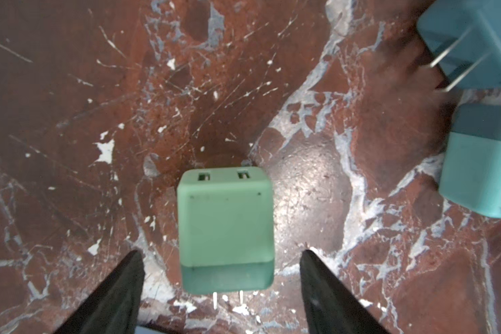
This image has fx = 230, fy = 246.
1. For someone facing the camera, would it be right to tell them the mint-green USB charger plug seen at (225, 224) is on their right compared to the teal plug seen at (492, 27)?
Yes
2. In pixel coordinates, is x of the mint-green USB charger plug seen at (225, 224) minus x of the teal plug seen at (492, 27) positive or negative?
Negative
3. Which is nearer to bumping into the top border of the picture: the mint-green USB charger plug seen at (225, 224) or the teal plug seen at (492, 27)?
The teal plug
